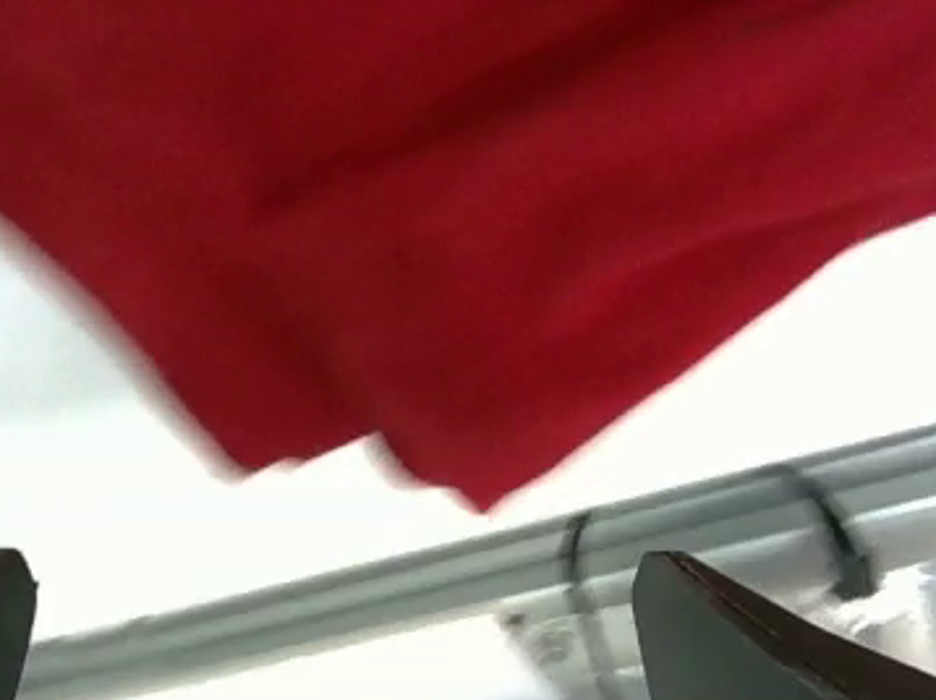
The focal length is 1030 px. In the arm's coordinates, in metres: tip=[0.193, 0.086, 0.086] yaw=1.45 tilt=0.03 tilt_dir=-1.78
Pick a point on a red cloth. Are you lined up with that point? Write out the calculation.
Red cloth: at (430, 131)
Where the gripper would land: (353, 225)
Gap right in the image ≈ 0.015 m
Gap up in the image ≈ 0.020 m
Image right, in the arm's axes = (cos(yaw), sin(yaw)) = (cos(1.45), sin(1.45)) = (0.121, 0.993)
Image up, in the arm's axes = (-sin(yaw), cos(yaw)) = (-0.993, 0.121)
Move = gap right × image right + gap up × image up = 0.015 × (0.121, 0.993) + 0.020 × (-0.993, 0.121) = (-0.018, 0.017) m
Goal = tip + move = (0.193, 0.086) + (-0.018, 0.017) = (0.175, 0.103) m
Length of the move = √((-0.018)² + 0.017²) = 0.025 m
Lined up (within 0.02 m)? 0.025 ≥ 0.02, so no
